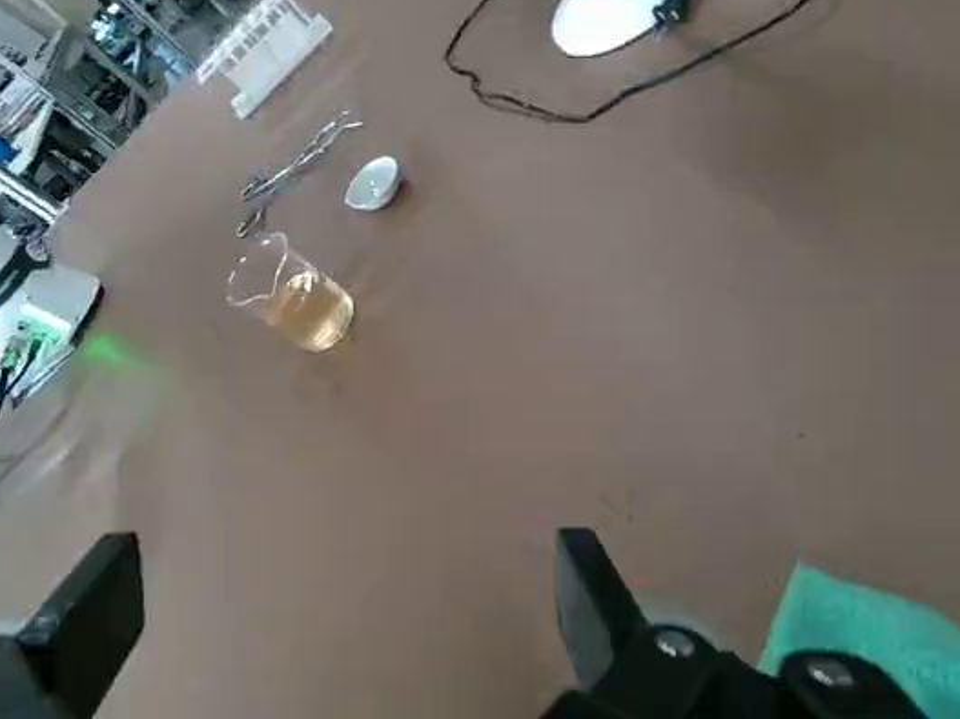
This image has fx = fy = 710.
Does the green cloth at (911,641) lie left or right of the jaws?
Right.
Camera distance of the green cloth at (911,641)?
26.9 centimeters.
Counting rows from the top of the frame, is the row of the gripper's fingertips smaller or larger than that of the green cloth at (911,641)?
Smaller.
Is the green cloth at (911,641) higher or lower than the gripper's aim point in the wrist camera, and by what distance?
Down: 9.5 centimeters.
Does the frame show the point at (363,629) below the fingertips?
Yes.
